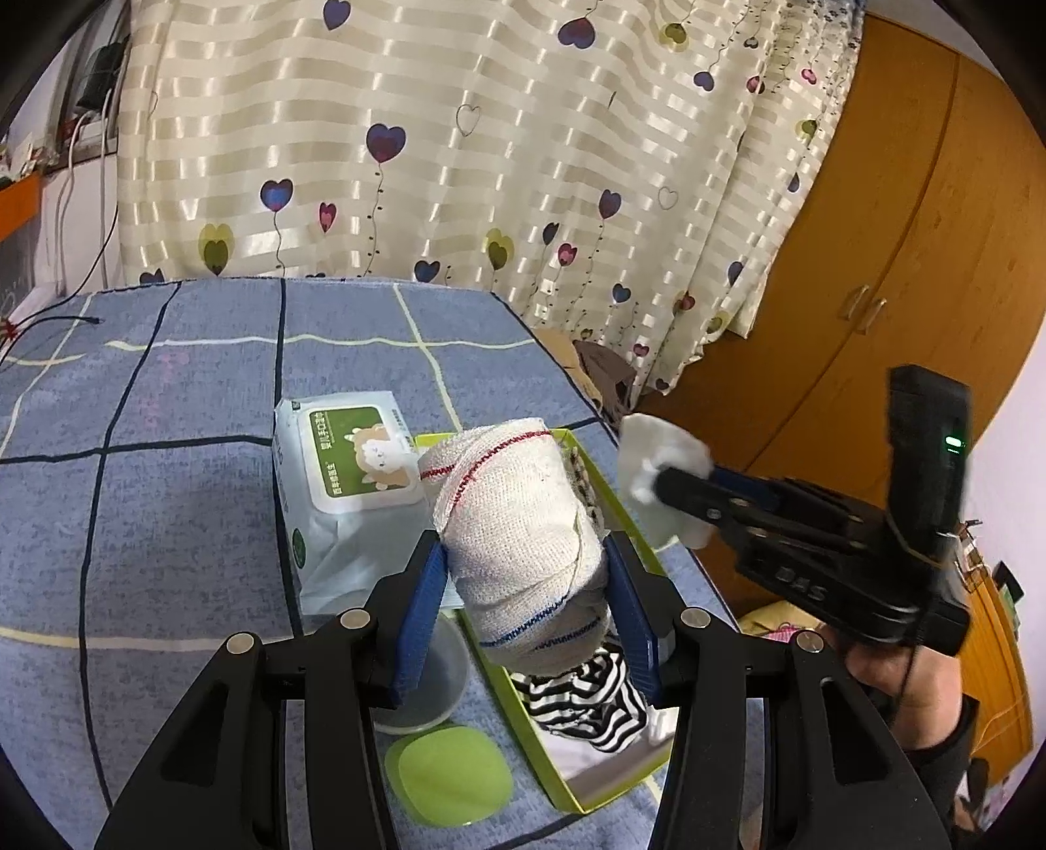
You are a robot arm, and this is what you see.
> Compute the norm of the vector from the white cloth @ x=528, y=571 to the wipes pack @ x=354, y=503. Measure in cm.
12.9 cm
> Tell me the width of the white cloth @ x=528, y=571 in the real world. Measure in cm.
4.3 cm
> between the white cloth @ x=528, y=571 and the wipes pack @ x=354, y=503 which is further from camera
the wipes pack
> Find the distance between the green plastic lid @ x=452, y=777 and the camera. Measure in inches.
4.9 in
